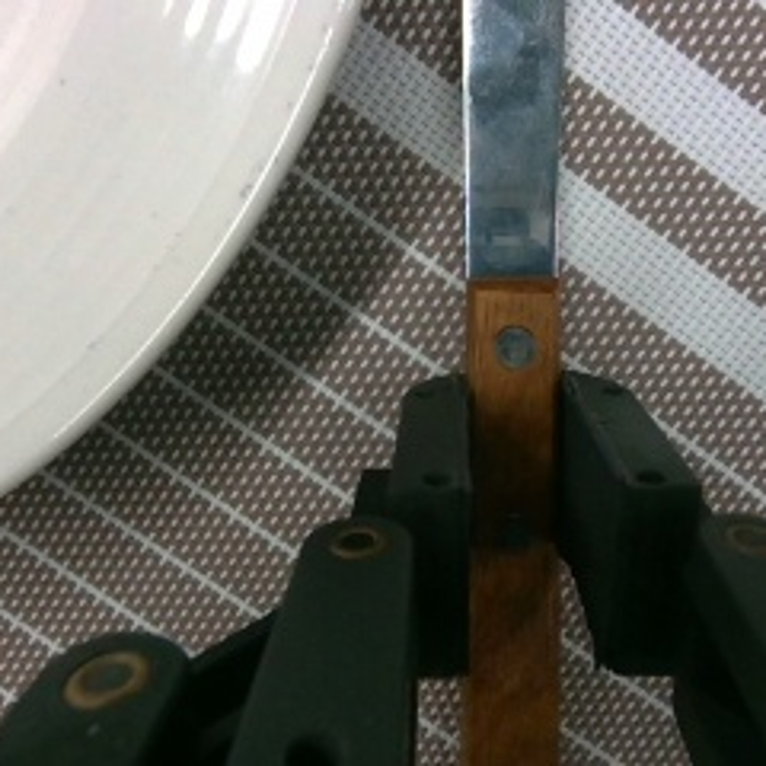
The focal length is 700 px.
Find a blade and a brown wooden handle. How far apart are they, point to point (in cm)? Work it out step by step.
Blade: pixel (518, 228), depth: about 9.1 cm
Brown wooden handle: pixel (509, 726), depth: about 9.4 cm
Offset in the image plane: about 6.7 cm
Depth offset = 9.4 - 9.1 = 0.3 cm
Straight-line distance = sqrt(offset in the image plane^2 + depth offset^2) = sqrt(6.7^2 + 0.3^2) = 6.7 cm
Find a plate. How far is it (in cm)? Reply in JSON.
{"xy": [36, 148], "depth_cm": 9.0}
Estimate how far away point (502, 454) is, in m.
0.091
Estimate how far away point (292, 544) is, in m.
0.115
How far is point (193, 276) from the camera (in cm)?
7.4
